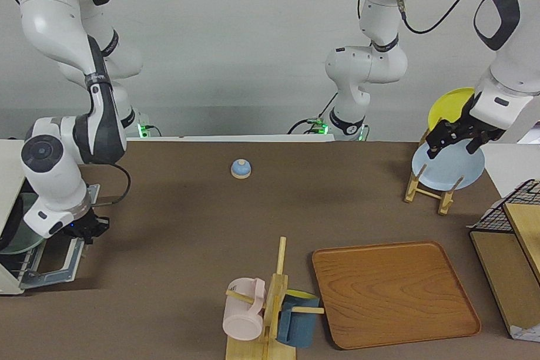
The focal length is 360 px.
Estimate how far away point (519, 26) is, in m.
0.548
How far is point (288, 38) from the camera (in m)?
1.600
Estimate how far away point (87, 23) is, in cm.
94.9
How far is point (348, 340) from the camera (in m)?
0.855
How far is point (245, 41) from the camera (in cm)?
160.6
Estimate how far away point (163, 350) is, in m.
0.841
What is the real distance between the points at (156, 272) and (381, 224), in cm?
65.1
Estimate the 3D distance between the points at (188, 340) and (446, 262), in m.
0.719
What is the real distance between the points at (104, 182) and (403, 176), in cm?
95.1
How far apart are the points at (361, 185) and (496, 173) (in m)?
0.471
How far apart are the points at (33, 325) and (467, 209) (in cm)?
124.4
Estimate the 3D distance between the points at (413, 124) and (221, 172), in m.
1.406
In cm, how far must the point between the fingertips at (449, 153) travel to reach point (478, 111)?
20.8
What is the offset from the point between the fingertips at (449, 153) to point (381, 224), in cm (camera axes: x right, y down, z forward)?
-4.1, 16.5, 26.1
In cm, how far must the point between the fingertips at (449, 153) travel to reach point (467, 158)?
31.2
